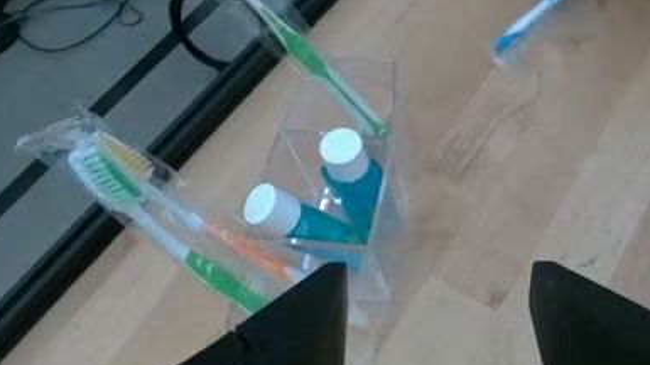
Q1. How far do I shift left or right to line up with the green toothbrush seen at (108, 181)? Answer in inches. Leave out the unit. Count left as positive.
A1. 4.3

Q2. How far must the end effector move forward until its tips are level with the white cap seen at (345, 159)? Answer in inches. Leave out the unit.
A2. 6.6

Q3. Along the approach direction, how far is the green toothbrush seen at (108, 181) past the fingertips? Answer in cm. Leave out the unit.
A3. 8.4

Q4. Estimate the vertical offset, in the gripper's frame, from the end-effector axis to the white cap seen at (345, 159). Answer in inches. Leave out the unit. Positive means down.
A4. 1.1

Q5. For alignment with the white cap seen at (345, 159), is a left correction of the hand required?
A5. Yes.

